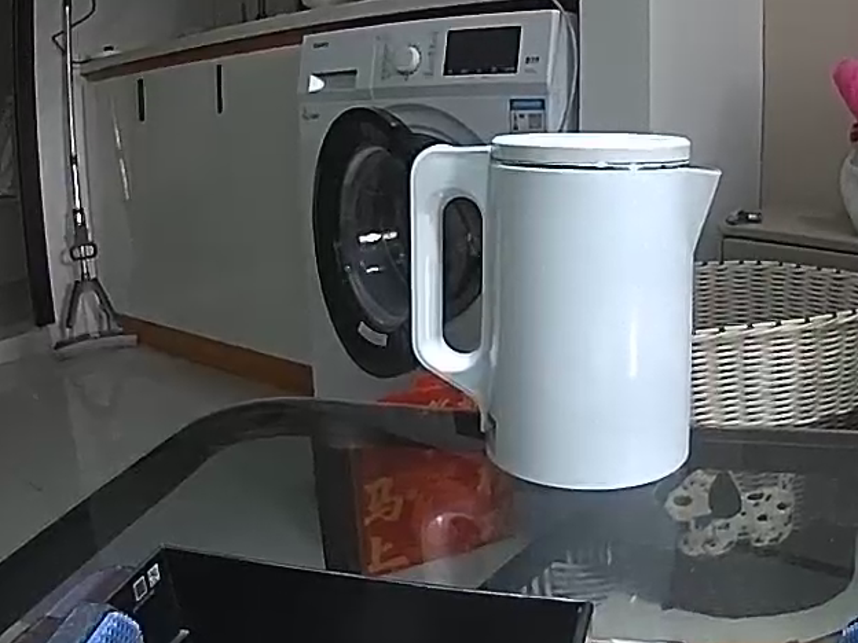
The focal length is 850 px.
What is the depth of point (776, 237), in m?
1.306
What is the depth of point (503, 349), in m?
0.559
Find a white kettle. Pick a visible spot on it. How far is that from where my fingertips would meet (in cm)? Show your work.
Where the fingertips would meet: pixel (498, 613), depth ≈ 12.9 cm
White kettle: pixel (578, 373), depth ≈ 53.0 cm
Ahead = object depth − fingertip depth = 53.0 − 12.9 = 40.1 cm
Right of the fingertips ≈ 5.3 cm
Down from the fingertips ≈ -4.1 cm
Total distance = √(ahead² + right² + down²) = √(40.1² + 5.3² + (-4.1)²) = 40.7 cm
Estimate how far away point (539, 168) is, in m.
0.499
